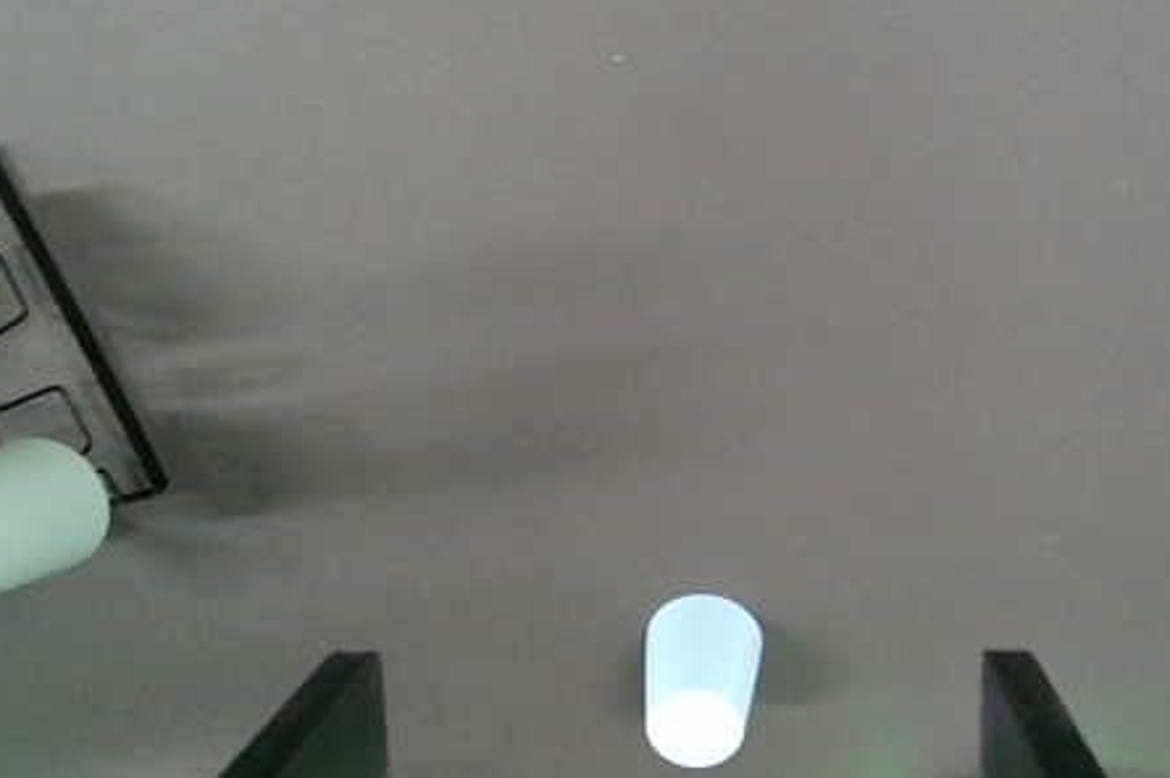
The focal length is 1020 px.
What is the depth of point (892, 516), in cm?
63.4
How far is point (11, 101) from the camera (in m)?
0.55
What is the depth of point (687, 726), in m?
0.59
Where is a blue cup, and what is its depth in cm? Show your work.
Location: (700, 679)
Opposite edges: (703, 595), (703, 768)
Size in pixels = 768 − 595 = 173 px
Actual size ≈ 10.5 cm
Depth = focal length × actual size ÷ size in pixels = 1020 × 10.5 ÷ 173 = 61.9 cm
